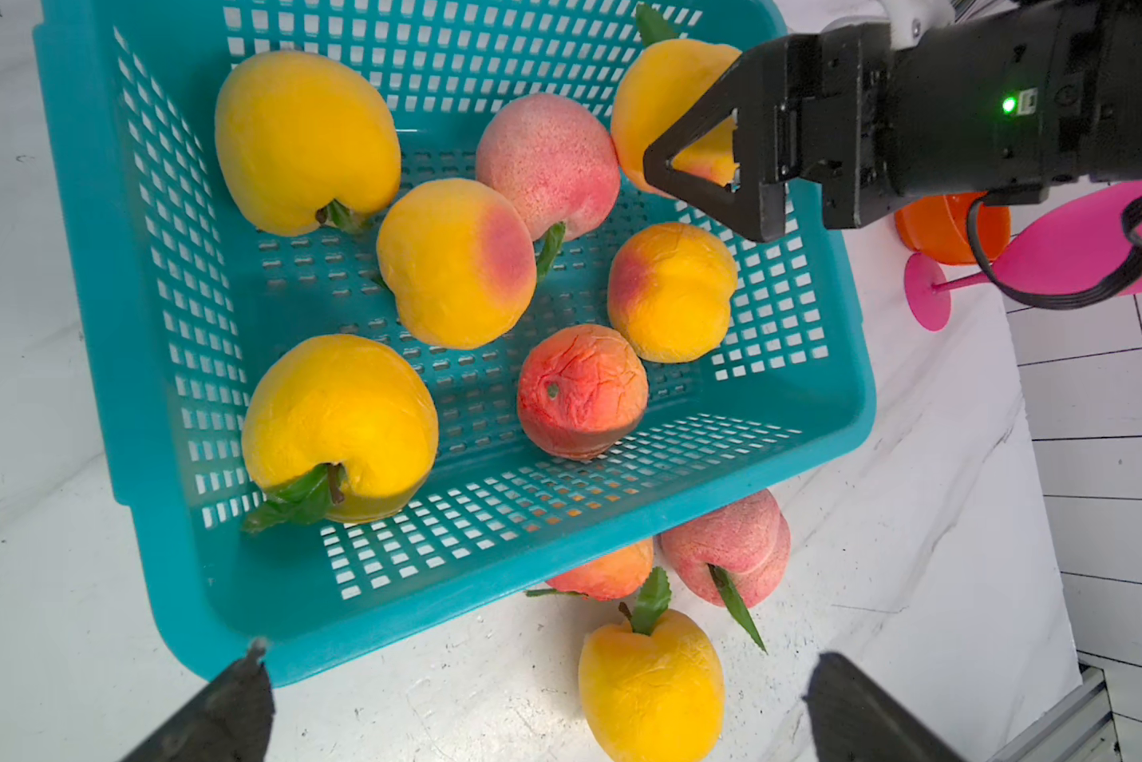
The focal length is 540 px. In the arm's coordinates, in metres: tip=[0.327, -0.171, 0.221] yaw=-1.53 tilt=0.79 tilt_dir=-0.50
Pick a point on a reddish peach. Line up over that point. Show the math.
Reddish peach: at (584, 393)
Spot straight below the gripper: (383, 579)
Gap right in the image ~ 0.100 m
Gap up in the image ~ 0.072 m
Image right, in the arm's axes = (cos(yaw), sin(yaw)) = (cos(-1.53), sin(-1.53)) = (0.041, -0.999)
Image up, in the arm's axes = (-sin(yaw), cos(yaw)) = (0.999, 0.041)
Move = gap right * image right + gap up * image up = 0.100 * (0.041, -0.999) + 0.072 * (0.999, 0.041) = (0.076, -0.097) m
Goal = tip + move = (0.327, -0.171) + (0.076, -0.097) = (0.403, -0.268) m
Distance to move = sqrt(0.076**2 + (-0.097)**2) = 0.123 m
Lined up already (within 0.02 m)? 0.123 >= 0.02, so no
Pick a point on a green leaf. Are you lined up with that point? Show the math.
Green leaf: at (717, 573)
Spot straight below the gripper: (383, 579)
Gap right in the image ~ 0.199 m
Gap up in the image ~ -0.017 m
Image right, in the arm's axes = (cos(yaw), sin(yaw)) = (cos(-1.53), sin(-1.53)) = (0.041, -0.999)
Image up, in the arm's axes = (-sin(yaw), cos(yaw)) = (0.999, 0.041)
Move = gap right * image right + gap up * image up = 0.199 * (0.041, -0.999) + (-0.017) * (0.999, 0.041) = (-0.009, -0.199) m
Goal = tip + move = (0.327, -0.171) + (-0.009, -0.199) = (0.318, -0.370) m
Distance to move = sqrt((-0.009)**2 + (-0.199)**2) = 0.199 m
Lined up (within 0.02 m)? 0.199 >= 0.02, so no
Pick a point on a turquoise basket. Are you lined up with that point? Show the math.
Turquoise basket: at (472, 9)
Spot straight below the gripper: (383, 579)
Gap right in the image ~ 0.037 m
Gap up in the image ~ 0.247 m
Image right, in the arm's axes = (cos(yaw), sin(yaw)) = (cos(-1.53), sin(-1.53)) = (0.041, -0.999)
Image up, in the arm's axes = (-sin(yaw), cos(yaw)) = (0.999, 0.041)
Move = gap right * image right + gap up * image up = 0.037 * (0.041, -0.999) + 0.247 * (0.999, 0.041) = (0.248, -0.027) m
Goal = tip + move = (0.327, -0.171) + (0.248, -0.027) = (0.575, -0.198) m
Distance to move = sqrt(0.248**2 + (-0.027)**2) = 0.249 m
Lined up (within 0.02 m)? 0.249 >= 0.02, so no
